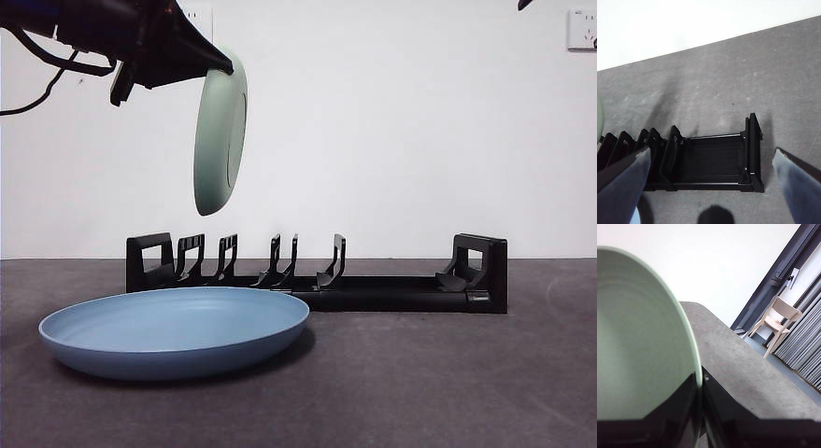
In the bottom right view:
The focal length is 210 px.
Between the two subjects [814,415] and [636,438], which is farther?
[814,415]

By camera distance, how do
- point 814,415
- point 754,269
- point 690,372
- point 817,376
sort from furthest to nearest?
1. point 817,376
2. point 754,269
3. point 814,415
4. point 690,372

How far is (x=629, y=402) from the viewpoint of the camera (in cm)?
16.9

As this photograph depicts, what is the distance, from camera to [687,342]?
0.144 m

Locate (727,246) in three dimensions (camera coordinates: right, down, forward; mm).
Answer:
(87, -423, 1012)

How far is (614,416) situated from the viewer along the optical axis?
168mm

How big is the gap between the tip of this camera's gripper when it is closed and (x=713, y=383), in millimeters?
21

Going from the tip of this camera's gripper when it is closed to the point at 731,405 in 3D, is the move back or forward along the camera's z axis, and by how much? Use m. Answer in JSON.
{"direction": "back", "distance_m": 0.043}

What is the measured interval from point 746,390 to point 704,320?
1.285 ft

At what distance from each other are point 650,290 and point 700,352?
0.559 metres

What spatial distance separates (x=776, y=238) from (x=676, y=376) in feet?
4.791

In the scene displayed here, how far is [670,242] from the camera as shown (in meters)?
0.743

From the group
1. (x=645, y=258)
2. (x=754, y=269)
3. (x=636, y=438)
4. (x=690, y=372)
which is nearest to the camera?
(x=636, y=438)

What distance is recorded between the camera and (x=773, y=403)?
26.97 inches

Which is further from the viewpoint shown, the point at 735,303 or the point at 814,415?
the point at 735,303

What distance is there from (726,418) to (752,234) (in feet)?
3.926

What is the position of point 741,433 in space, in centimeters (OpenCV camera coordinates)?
(0.8, 2.4, 5.3)

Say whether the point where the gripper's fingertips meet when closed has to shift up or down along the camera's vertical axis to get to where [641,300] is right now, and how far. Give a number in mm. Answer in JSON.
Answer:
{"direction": "up", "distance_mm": 54}

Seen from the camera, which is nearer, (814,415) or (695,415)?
(695,415)

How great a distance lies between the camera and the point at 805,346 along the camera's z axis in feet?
10.627

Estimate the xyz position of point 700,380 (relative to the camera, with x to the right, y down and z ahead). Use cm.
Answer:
(-0.5, 2.4, 11.7)

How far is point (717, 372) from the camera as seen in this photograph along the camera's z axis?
658 mm

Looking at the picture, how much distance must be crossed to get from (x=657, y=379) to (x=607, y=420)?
2.08 inches

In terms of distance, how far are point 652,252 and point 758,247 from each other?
29.88 inches

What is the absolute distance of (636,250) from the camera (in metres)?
0.664

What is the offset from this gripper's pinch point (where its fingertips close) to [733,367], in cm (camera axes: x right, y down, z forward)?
(9.1, 8.3, 60.9)

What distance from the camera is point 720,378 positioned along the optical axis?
2.109 feet
